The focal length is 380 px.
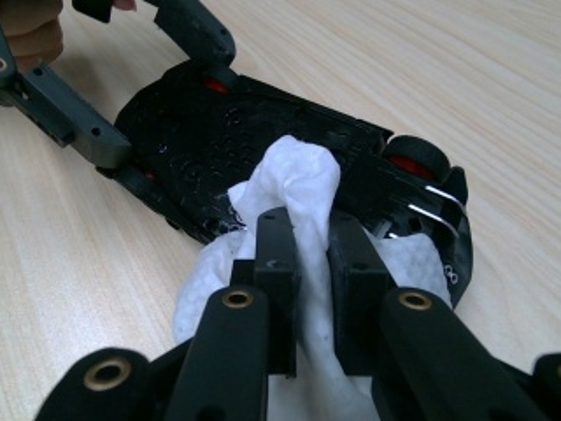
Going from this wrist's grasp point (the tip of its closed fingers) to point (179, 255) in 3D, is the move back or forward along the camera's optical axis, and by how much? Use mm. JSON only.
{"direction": "forward", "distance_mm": 42}

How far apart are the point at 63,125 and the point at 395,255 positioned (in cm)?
11.9

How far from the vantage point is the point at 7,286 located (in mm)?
148

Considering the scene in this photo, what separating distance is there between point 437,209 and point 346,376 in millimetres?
47

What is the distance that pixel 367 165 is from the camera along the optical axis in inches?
4.23

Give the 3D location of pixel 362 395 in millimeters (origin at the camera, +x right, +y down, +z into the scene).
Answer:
(16, 37, 77)

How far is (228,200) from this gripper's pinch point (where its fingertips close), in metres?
0.029

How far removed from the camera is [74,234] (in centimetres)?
16.1

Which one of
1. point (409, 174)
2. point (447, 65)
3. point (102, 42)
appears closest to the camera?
point (409, 174)

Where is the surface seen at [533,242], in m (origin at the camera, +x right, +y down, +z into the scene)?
(0.099, 0.013, 0.152)

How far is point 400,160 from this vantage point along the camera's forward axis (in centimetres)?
10.9

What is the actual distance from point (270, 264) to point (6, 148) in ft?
0.627

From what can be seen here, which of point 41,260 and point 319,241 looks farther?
point 41,260

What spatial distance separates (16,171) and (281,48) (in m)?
0.163

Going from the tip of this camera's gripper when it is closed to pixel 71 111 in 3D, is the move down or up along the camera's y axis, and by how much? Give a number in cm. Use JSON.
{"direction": "up", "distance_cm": 4.0}

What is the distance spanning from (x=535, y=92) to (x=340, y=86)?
0.331ft

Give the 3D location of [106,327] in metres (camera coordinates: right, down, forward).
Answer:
(-0.064, 0.043, 0.137)

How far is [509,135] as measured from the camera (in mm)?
186

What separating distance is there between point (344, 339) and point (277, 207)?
37 mm

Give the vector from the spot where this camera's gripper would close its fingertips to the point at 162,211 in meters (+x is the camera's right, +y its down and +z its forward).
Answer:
(-0.049, -0.006, 0.029)

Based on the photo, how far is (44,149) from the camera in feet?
0.630

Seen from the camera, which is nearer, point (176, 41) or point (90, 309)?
point (90, 309)

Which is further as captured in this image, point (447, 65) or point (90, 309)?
point (447, 65)

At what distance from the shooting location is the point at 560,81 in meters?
0.207

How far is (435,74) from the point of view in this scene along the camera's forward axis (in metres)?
0.215

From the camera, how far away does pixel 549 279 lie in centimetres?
14.3

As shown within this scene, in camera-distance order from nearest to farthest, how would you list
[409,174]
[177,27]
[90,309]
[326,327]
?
1. [326,327]
2. [409,174]
3. [90,309]
4. [177,27]
